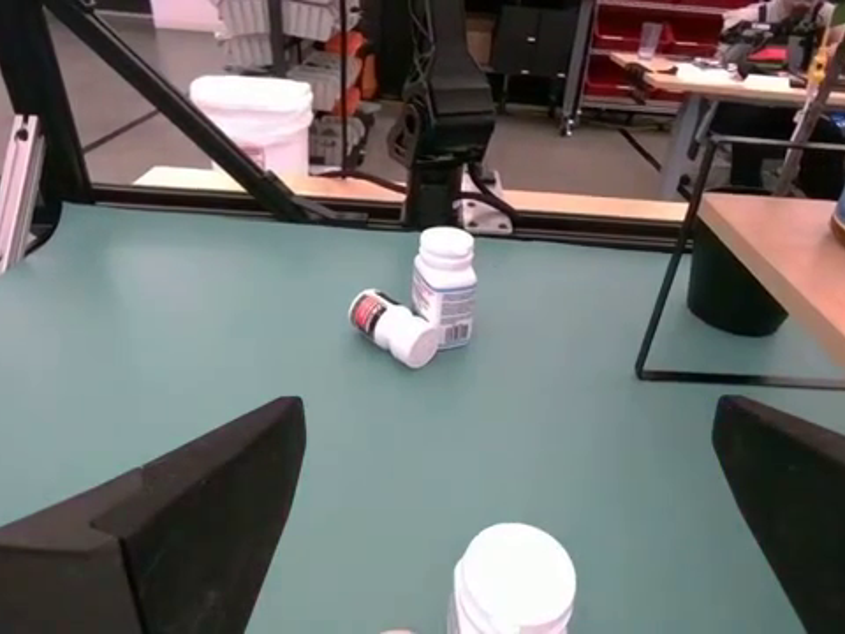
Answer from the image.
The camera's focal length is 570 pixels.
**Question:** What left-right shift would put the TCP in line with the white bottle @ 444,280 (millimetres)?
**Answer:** From here, 17 millimetres to the left.

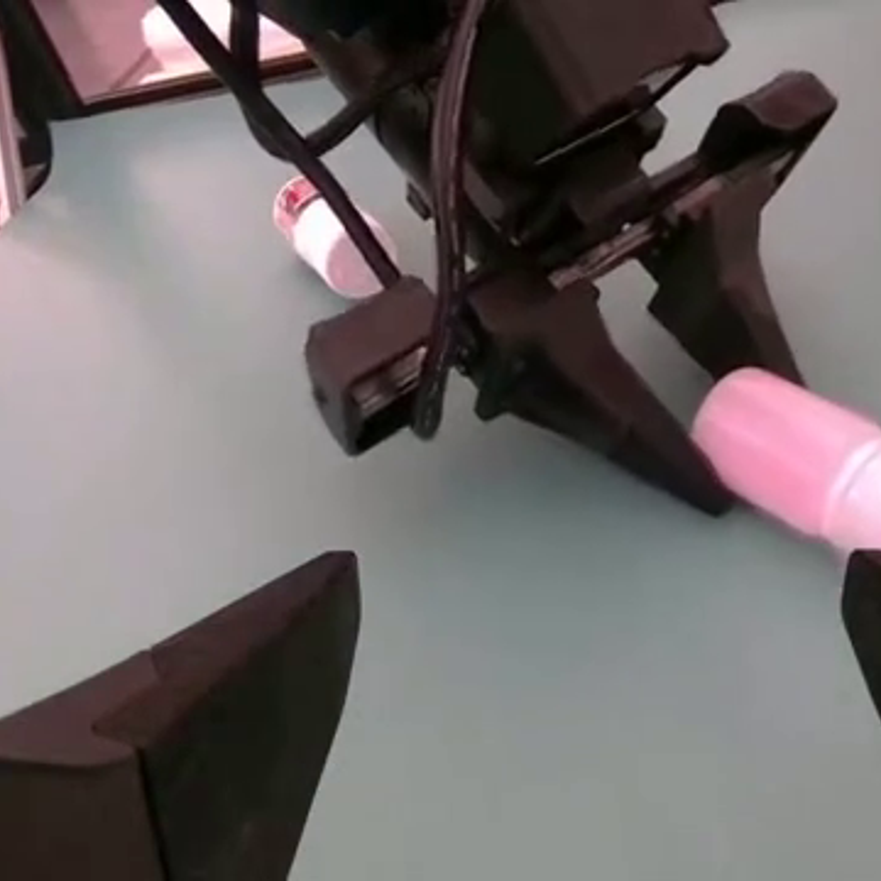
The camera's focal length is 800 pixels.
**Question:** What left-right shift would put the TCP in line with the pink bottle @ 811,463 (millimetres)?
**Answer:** From here, 60 millimetres to the right.

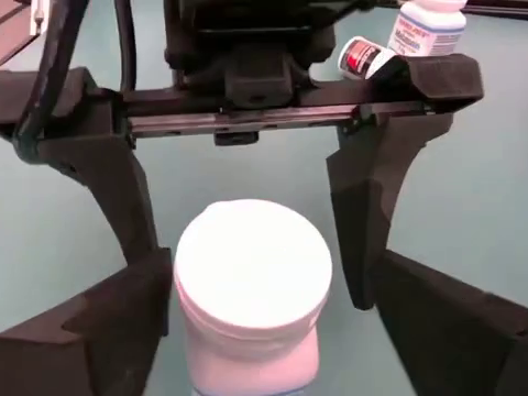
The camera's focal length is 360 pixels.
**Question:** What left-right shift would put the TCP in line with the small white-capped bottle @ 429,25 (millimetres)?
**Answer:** From here, 145 millimetres to the right.

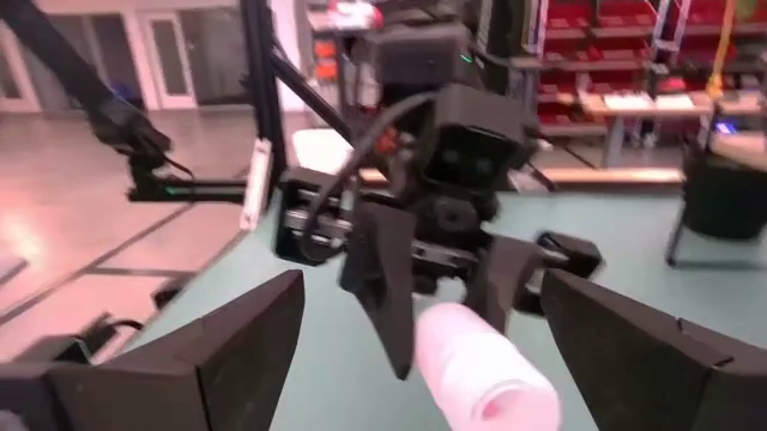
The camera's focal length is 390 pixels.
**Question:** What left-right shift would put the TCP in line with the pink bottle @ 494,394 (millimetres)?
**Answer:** From here, 19 millimetres to the right.

